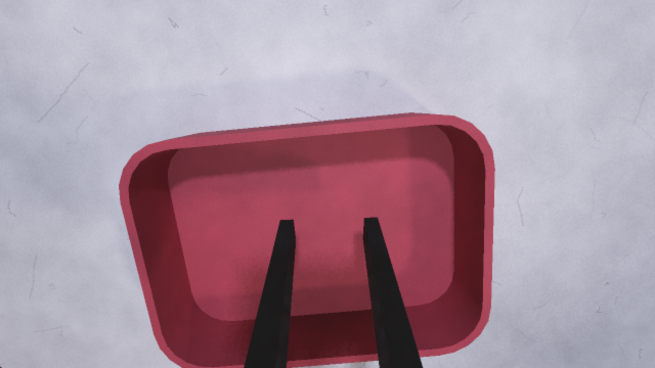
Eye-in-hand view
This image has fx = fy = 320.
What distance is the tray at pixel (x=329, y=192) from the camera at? 17.9 cm.
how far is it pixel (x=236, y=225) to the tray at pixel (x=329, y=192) 5.5 cm.
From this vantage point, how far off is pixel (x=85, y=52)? 16.5 cm.
